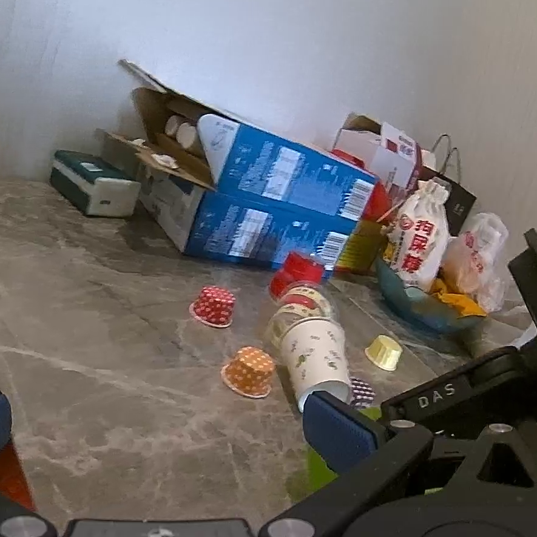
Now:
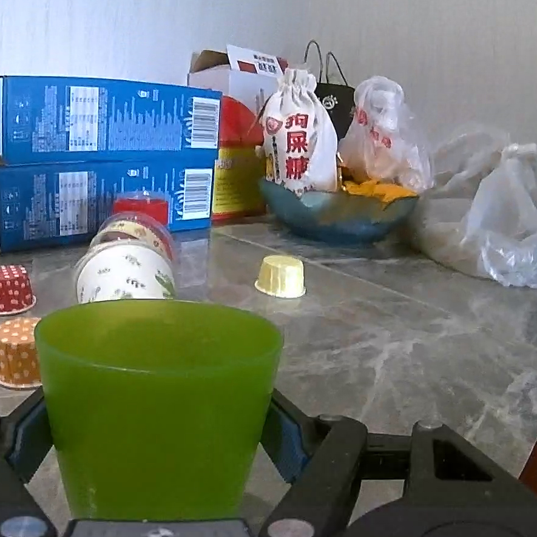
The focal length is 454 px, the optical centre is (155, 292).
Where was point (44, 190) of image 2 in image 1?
[233, 218]
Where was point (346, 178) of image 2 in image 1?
[439, 276]
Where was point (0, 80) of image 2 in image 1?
[236, 124]
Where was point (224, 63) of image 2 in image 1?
[374, 132]
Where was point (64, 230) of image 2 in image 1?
[233, 251]
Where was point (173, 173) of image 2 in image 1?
[322, 232]
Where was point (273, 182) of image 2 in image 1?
[388, 266]
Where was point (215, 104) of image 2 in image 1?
[370, 188]
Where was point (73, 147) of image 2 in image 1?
[266, 193]
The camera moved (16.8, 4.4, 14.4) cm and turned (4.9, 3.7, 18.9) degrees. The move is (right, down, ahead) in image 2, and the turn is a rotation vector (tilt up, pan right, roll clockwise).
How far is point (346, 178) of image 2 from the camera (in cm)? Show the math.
Same point in image 1: (439, 276)
Lens distortion: too large to triangulate
Estimated depth ≈ 65.8 cm
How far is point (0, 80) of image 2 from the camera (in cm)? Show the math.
Same point in image 1: (236, 124)
Lens distortion: too large to triangulate
Estimated depth ≈ 43.0 cm
